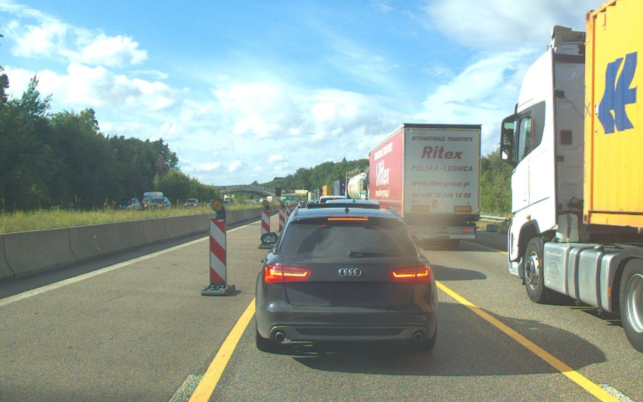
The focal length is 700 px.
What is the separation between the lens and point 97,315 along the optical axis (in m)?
9.34

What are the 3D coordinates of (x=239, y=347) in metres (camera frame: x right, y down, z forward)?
(-0.88, 1.48, 7.49)

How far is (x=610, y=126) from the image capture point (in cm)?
835

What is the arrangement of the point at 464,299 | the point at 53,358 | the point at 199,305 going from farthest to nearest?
the point at 464,299 → the point at 199,305 → the point at 53,358

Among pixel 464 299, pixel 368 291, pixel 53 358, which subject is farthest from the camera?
pixel 464 299

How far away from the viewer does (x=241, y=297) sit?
11.4 m

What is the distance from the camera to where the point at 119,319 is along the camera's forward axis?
30.0 feet

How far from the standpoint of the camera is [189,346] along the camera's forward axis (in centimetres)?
744

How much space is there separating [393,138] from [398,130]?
1792mm

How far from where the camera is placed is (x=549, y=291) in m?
10.5

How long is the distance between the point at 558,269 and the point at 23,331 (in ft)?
23.1

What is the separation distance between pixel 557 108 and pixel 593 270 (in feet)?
8.42

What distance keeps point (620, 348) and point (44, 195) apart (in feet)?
234

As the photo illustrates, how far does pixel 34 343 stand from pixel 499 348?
194 inches

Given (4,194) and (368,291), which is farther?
(4,194)

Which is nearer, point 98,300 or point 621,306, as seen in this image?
point 621,306

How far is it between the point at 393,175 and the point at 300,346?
64.5 feet

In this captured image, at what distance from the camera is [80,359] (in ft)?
22.3

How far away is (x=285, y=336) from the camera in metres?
6.54

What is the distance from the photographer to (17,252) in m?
14.1

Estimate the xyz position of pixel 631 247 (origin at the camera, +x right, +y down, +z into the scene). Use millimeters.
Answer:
(3971, 571, 8859)

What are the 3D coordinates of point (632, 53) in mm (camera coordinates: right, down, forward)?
(3497, -1584, 7780)

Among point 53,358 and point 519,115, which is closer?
point 53,358
